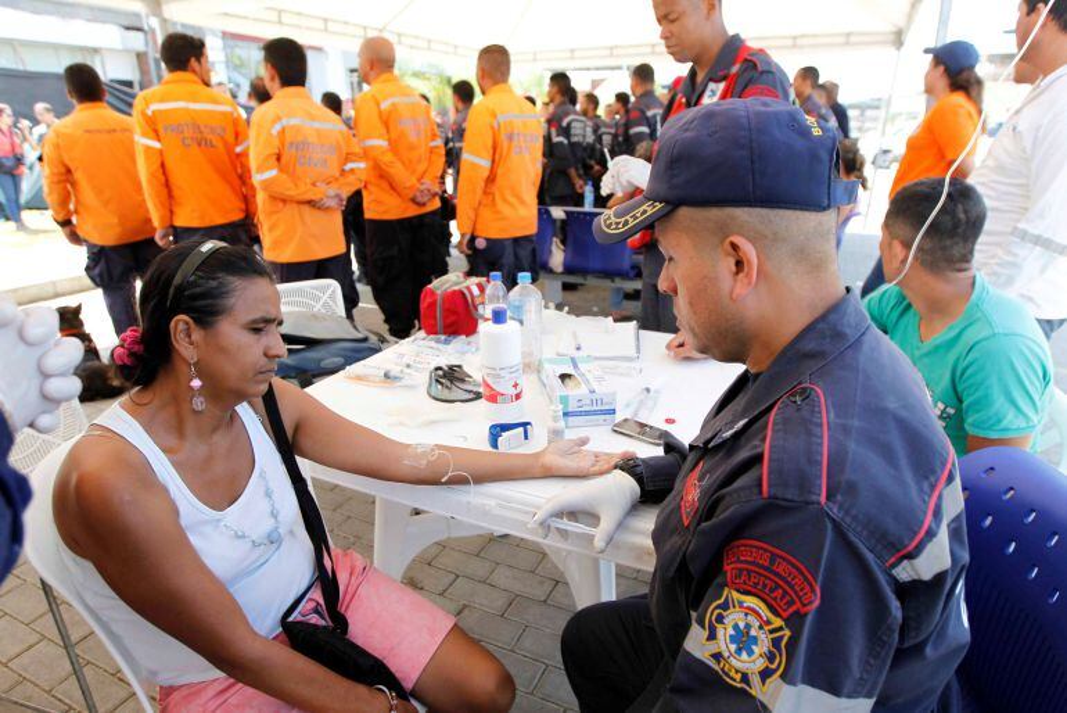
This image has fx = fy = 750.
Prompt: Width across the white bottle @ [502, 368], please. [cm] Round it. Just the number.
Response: 7

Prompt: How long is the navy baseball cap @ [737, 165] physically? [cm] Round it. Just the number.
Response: 30

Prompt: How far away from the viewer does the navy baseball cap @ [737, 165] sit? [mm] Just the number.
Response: 858

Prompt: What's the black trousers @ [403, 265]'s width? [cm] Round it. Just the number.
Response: 38

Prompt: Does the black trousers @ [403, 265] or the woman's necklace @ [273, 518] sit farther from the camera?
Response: black trousers

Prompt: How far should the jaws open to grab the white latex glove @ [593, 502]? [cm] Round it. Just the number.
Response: 10

